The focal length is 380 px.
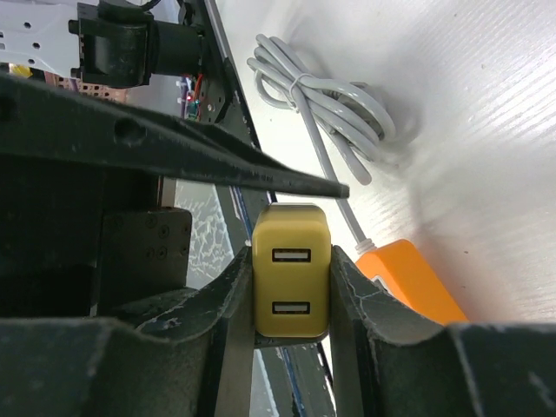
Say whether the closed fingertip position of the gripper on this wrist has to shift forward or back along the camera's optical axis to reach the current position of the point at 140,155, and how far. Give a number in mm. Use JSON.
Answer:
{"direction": "back", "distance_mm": 29}

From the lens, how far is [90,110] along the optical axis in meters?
0.113

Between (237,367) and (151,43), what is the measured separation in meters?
0.442

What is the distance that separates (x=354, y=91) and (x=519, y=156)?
96 mm

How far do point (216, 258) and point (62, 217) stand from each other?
39.6cm

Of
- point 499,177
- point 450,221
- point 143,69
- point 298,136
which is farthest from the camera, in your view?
point 143,69

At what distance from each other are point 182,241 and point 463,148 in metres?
0.158

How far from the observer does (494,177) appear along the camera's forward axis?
0.619 ft

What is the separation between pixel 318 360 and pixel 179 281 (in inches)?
8.08

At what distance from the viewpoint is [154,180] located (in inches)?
7.04

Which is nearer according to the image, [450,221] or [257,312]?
[257,312]

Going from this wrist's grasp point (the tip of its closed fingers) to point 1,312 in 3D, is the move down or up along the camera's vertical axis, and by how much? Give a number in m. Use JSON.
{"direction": "down", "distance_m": 0.019}

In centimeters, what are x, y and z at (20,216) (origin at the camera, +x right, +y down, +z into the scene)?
(-8.0, 0.3, 12.0)

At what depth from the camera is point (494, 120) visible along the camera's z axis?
18.6 cm

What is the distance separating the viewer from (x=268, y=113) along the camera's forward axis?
376mm

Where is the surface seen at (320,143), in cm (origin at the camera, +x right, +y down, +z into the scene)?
(2.8, -4.3, 24.8)

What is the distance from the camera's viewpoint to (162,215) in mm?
170

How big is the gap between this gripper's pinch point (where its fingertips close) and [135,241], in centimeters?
6.6

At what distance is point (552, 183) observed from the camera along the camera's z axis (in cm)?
16.6

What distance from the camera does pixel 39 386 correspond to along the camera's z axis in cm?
3.3

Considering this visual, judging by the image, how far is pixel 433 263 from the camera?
0.741ft

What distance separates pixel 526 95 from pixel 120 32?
38.6 centimetres

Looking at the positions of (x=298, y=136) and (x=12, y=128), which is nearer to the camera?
(x=12, y=128)

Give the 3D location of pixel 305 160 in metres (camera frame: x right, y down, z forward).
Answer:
(0.025, -0.042, 0.331)

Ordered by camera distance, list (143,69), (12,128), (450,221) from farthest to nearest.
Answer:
(143,69), (450,221), (12,128)

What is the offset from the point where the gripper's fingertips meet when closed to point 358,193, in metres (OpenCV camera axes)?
(0.054, -0.029, 0.128)

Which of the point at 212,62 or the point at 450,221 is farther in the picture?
the point at 212,62
